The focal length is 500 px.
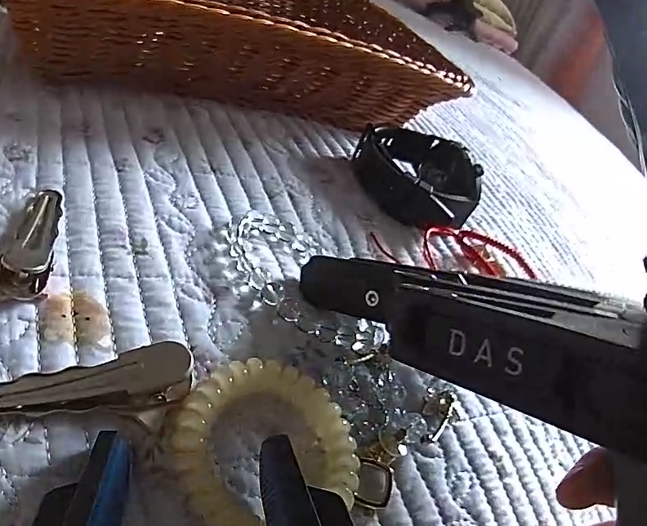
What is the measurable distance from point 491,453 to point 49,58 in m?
0.26

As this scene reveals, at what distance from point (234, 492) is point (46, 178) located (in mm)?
135

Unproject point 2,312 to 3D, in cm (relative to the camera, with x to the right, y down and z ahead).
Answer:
(-9.0, 1.3, 12.1)

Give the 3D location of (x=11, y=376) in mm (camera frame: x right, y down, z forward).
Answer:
(-80, 29, 110)

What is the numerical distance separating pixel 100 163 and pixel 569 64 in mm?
2219

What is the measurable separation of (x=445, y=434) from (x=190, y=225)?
0.395 ft

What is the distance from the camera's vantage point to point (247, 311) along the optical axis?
6.53 inches

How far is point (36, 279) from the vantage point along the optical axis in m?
0.13

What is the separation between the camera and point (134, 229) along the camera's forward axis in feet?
0.56

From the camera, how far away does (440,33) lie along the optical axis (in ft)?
3.51

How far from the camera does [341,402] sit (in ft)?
0.51

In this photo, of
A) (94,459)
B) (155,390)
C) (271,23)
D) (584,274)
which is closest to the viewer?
(94,459)

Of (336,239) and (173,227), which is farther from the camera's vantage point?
(336,239)

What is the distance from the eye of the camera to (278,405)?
14.3cm

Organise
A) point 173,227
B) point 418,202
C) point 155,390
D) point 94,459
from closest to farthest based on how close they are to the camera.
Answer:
point 94,459, point 155,390, point 173,227, point 418,202

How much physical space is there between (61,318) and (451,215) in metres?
0.19

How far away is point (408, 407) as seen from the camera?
168 mm

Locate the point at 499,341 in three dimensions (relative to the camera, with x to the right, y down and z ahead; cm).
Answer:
(3.6, 1.5, 9.6)

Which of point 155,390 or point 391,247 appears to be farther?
point 391,247

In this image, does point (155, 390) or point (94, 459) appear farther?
point (155, 390)

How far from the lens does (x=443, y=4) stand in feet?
4.28

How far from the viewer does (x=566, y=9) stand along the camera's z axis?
183.2 centimetres

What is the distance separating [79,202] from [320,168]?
0.13m
